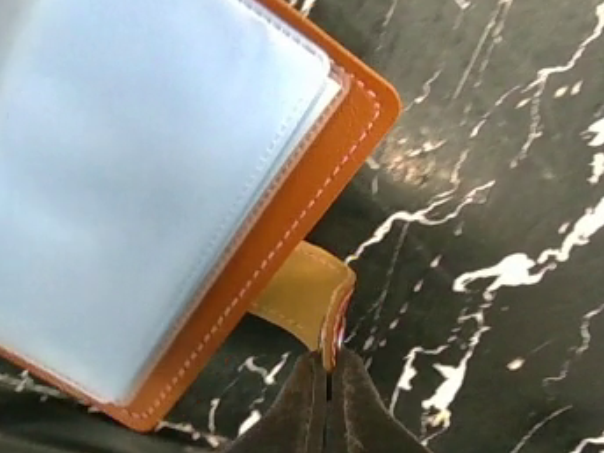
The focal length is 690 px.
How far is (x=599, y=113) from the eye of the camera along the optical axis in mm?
160

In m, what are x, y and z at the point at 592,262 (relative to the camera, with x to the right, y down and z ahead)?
(0.076, 0.009, 0.176)

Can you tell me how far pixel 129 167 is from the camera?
0.140 m

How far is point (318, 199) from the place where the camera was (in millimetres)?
144

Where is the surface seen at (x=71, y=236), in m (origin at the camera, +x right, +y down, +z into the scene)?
(-0.048, 0.002, 0.146)

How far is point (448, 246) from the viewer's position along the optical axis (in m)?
0.172

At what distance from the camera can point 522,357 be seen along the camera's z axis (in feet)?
0.615

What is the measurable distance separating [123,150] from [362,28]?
0.056 meters

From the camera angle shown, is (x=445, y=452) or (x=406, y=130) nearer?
(x=406, y=130)

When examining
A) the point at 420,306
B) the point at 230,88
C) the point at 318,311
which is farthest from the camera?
the point at 420,306

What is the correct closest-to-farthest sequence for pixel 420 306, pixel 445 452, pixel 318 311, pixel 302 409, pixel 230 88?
pixel 302 409 < pixel 230 88 < pixel 318 311 < pixel 420 306 < pixel 445 452

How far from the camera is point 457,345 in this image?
184 mm

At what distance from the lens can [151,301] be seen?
0.488 ft

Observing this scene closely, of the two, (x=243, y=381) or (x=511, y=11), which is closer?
(x=511, y=11)

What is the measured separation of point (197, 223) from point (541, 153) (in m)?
0.083

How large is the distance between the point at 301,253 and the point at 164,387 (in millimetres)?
45

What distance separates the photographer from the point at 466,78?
0.509 feet

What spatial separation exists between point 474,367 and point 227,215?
0.089 meters

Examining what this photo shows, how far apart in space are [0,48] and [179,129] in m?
0.036

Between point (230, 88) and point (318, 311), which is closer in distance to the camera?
point (230, 88)

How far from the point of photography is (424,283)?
0.176 metres

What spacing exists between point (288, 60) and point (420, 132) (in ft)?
0.142

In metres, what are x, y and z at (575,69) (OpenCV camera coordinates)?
(0.062, -0.035, 0.155)
